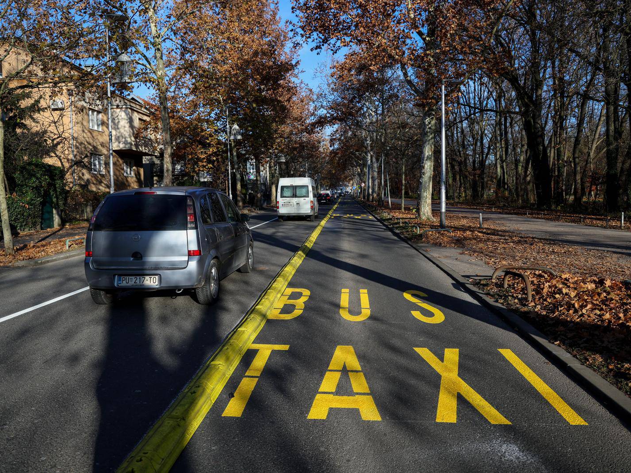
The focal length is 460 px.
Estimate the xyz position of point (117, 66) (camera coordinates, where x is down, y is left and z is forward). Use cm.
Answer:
(-622, 724, 1688)

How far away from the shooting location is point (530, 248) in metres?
12.7

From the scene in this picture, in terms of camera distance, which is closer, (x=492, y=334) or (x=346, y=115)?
(x=492, y=334)

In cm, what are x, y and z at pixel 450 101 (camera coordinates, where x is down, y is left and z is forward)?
(-621, -621, 2135)

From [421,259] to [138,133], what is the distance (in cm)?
2927

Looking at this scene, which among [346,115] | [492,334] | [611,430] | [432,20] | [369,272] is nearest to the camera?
[611,430]

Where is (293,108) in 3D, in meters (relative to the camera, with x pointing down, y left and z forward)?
(-12.03, 2.10, 43.70)

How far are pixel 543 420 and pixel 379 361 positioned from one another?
1.61 metres

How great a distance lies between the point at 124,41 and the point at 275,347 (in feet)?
53.0

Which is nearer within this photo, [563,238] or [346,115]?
[563,238]

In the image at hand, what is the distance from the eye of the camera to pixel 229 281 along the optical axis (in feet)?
28.5

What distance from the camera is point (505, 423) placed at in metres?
3.44

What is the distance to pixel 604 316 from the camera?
5.99 metres

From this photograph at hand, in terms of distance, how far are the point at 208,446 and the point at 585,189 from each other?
42.8 m

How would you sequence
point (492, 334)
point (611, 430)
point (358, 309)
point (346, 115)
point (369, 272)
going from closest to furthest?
point (611, 430) < point (492, 334) < point (358, 309) < point (369, 272) < point (346, 115)

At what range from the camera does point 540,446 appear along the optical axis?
313 centimetres

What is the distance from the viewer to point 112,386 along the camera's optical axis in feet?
13.2

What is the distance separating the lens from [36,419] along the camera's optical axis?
11.3 feet

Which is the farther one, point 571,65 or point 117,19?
point 571,65

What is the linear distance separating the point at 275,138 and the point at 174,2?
15024mm

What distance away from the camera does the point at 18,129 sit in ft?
86.7

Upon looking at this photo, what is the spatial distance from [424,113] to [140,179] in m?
27.7

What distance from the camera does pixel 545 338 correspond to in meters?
5.36
